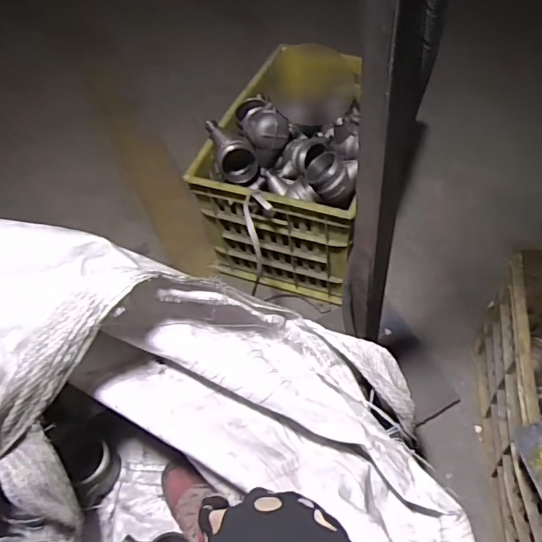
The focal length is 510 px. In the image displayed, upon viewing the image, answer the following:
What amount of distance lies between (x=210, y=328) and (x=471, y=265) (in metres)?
0.769

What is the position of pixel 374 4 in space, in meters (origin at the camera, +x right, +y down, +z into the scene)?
(0.085, -0.216, 0.402)

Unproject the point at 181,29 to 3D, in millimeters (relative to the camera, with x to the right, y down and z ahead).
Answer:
(-315, -871, 1847)

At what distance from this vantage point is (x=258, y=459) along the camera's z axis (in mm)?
653

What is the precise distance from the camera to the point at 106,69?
1.537 m

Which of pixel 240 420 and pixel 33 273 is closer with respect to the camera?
pixel 33 273

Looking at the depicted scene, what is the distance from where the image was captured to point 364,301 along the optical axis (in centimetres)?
77.6

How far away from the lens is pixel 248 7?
2.050 m

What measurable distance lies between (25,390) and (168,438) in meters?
0.179

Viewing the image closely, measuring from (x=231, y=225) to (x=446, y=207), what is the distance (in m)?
0.624

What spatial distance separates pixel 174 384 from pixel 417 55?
0.532 m

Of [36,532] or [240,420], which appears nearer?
[240,420]

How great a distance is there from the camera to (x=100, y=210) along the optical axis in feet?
4.956

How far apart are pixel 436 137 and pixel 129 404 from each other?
1.172 m

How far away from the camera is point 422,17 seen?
15.26 inches

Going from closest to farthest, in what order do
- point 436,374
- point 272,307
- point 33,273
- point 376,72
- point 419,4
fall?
point 419,4, point 376,72, point 33,273, point 272,307, point 436,374

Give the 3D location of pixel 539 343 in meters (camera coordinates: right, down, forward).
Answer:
(0.519, 0.140, 0.942)

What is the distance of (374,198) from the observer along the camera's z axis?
57.1cm

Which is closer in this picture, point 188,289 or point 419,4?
point 419,4

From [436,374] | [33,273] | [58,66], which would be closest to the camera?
[33,273]

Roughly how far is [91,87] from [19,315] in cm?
104.3

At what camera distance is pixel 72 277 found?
64.6 cm

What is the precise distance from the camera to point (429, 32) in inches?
15.80
